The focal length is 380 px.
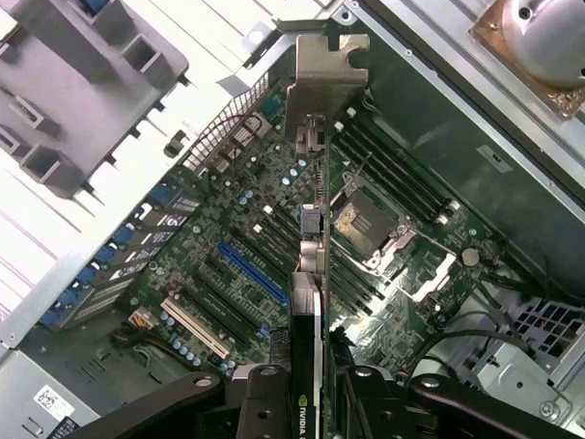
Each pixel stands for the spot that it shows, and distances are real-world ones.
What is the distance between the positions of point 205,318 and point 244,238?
9.4 cm

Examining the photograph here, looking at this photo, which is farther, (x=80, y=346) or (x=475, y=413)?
(x=80, y=346)

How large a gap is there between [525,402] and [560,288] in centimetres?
14.7

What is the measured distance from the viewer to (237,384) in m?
0.107

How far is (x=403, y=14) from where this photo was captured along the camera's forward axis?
440 millimetres

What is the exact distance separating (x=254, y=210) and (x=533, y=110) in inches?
13.72

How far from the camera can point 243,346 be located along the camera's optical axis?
399mm

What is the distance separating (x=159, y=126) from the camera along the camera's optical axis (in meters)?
0.423

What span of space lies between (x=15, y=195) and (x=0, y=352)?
232 millimetres

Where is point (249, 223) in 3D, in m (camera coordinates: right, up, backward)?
(-0.045, -0.004, -0.402)

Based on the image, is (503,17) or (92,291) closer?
(92,291)

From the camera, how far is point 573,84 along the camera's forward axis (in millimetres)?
434

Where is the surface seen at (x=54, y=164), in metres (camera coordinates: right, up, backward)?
(-0.235, 0.054, -0.371)

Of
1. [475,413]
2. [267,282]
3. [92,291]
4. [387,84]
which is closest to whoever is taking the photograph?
[475,413]

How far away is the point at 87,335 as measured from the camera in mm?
317

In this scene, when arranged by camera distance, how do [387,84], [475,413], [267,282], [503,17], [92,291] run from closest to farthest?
[475,413]
[92,291]
[387,84]
[267,282]
[503,17]

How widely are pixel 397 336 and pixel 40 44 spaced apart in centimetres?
50.0

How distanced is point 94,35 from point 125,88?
0.066 m

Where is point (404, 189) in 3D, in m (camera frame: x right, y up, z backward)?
(0.121, 0.032, -0.411)

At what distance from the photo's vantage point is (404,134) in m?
0.390

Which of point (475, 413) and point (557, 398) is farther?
point (557, 398)

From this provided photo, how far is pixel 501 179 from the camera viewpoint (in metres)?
0.317

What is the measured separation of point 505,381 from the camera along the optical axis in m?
0.332
